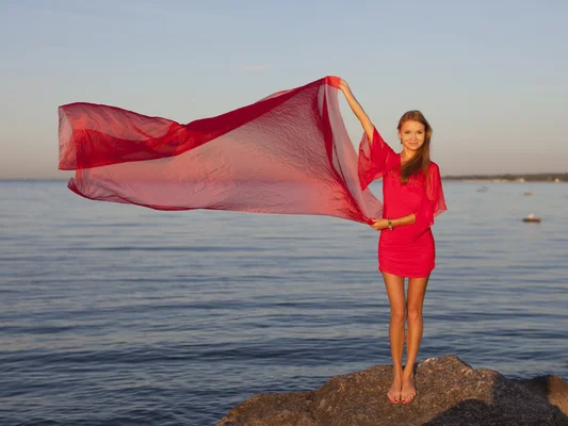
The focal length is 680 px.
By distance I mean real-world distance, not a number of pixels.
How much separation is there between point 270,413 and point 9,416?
558 centimetres

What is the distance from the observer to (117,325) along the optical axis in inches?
724

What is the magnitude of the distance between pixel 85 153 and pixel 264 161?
2.07 meters

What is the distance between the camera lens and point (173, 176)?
807 centimetres

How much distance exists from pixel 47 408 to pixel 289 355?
18.5 feet

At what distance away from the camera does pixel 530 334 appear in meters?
17.9

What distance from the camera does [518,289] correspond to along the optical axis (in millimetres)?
26061

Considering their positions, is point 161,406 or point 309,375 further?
point 309,375

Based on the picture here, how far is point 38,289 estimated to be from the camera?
2482 centimetres

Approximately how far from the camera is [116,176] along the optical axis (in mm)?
7980

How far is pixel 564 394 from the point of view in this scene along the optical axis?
8.48 m

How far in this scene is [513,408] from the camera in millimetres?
7079

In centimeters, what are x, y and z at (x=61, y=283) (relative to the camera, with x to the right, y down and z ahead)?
(-854, 272, 2609)

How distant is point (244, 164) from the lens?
26.6 feet

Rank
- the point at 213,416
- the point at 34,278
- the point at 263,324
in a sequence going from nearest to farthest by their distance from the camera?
the point at 213,416 → the point at 263,324 → the point at 34,278

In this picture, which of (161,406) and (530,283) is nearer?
(161,406)

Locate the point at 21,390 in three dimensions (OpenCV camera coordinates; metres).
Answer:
(-4.81, 3.25, 12.48)

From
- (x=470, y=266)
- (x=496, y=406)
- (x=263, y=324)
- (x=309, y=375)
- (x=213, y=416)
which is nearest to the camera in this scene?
(x=496, y=406)

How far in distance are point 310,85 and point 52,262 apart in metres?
27.7

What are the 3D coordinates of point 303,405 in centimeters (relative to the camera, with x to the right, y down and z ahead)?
(22, 224, 795)

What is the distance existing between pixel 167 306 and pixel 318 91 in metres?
14.8

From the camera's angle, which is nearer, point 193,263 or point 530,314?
point 530,314

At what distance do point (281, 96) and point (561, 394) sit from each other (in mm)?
5014
